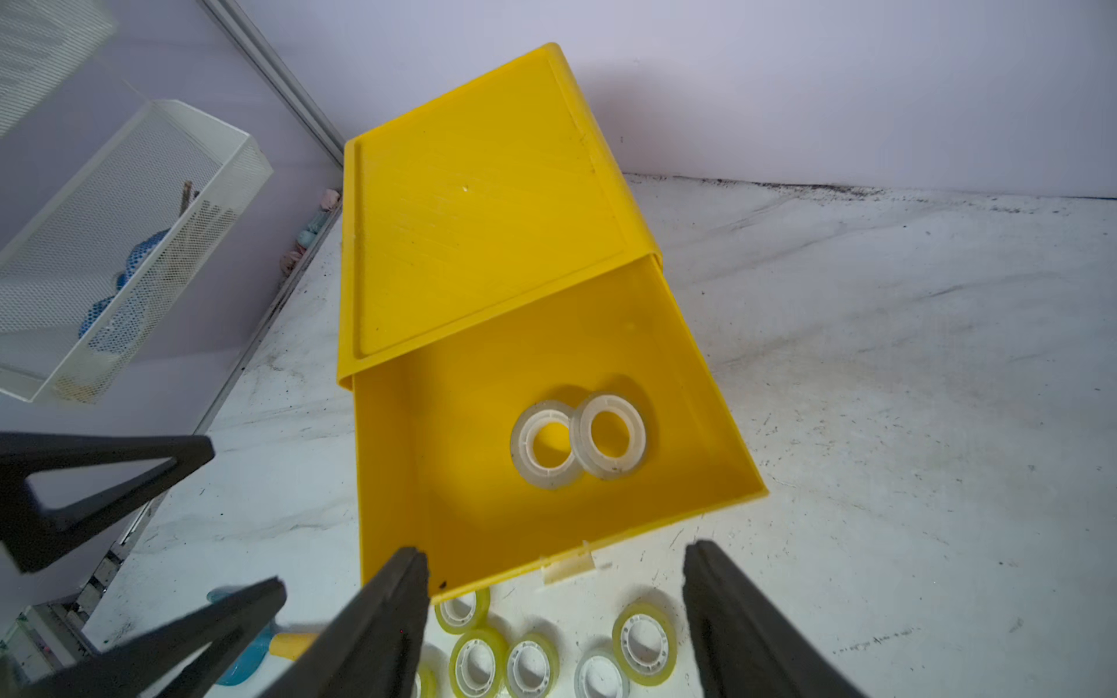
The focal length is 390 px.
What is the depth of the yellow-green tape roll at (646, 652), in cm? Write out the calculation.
Physical span ≈ 4.8 cm
Edge pixels: (613, 646), (675, 641)
Span in pixels = √((675 - 613)² + (646 - 641)²) = 62 px
Depth = focal length · physical span / span in pixels = 390 · 4.8 / 62 = 30.2 cm
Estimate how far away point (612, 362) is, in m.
0.251
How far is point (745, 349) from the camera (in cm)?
38.8
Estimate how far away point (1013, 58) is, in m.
0.298
